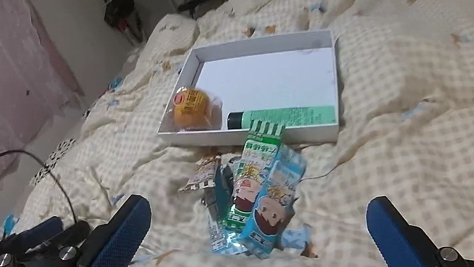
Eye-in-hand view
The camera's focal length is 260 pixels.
The green snack packet near (263, 140) — how wide is it in reality? -> Roughly 33 mm.
Which would the camera see as farther away: the blue candy packet near (273, 207) or the shallow white box near (277, 71)? -> The shallow white box.
